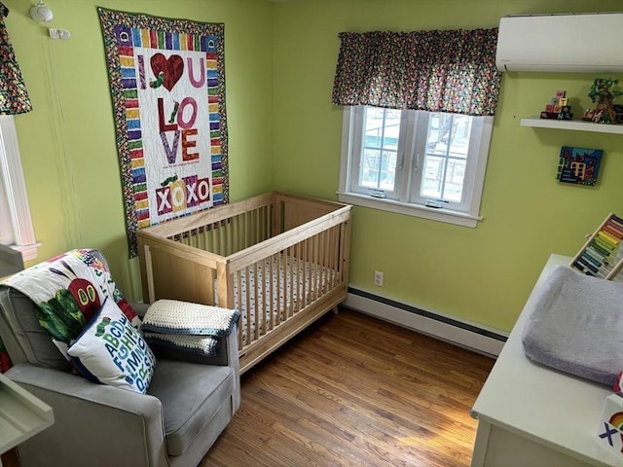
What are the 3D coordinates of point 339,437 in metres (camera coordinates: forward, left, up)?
(2.34, -0.14, -1.04)

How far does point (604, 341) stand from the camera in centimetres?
141

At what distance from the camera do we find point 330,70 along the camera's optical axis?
10.6ft

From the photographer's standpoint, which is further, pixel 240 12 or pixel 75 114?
pixel 240 12

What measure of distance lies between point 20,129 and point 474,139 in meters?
2.45

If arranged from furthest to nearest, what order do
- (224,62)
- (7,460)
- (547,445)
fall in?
1. (224,62)
2. (7,460)
3. (547,445)

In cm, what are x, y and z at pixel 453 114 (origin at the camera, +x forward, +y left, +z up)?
(284, -88, 74)

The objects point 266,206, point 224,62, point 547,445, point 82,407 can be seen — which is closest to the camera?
point 547,445

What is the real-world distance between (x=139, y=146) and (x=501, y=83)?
6.90 ft

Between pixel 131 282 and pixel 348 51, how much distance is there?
203cm

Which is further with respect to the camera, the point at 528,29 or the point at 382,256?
the point at 382,256

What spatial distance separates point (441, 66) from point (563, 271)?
1461 millimetres

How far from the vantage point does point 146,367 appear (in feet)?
6.53

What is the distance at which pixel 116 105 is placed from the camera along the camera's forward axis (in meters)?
2.47

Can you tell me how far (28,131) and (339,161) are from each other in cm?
197

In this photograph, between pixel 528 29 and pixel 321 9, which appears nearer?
pixel 528 29

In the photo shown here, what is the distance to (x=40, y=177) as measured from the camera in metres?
2.23

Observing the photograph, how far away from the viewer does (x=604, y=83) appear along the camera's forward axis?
2227 millimetres

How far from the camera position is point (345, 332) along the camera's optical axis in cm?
330

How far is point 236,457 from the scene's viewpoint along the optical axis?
2.19 metres

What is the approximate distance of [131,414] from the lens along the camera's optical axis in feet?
5.45

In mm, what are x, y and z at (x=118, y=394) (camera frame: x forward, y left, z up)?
(1721, 727, -606)

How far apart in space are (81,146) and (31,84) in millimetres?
367
